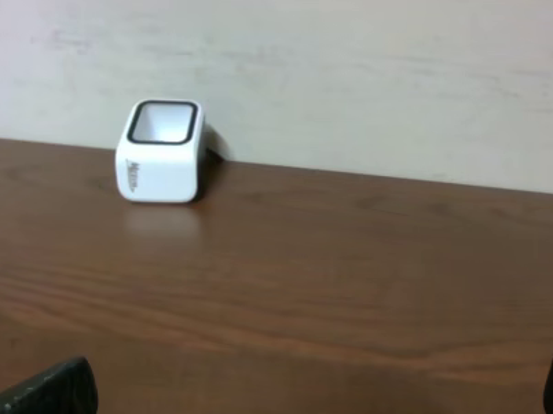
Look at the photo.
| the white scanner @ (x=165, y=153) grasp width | 3 inches |
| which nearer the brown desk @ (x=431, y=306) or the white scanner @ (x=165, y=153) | the brown desk |
